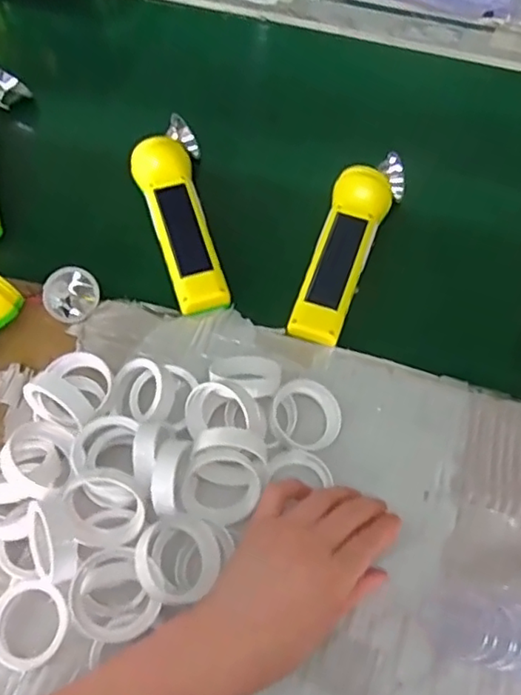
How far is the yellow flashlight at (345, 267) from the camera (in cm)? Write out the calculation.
Edges: (371, 168), (312, 342)
True size ≈ 15.5 cm
Apparent size = √((371 - 312)² + (342 - 168)²) = 184 px
Focal length ≈ 590 px
Depth = focal length · true size / apparent size = 590 · 15.5 / 184 = 49.7 cm
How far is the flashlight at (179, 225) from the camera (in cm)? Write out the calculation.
Edges: (152, 136), (203, 312)
True size ≈ 15.6 cm
Apparent size = √((203 - 152)² + (312 - 136)²) = 183 px
Depth = focal length · true size / apparent size = 590 · 15.6 / 183 = 50.3 cm
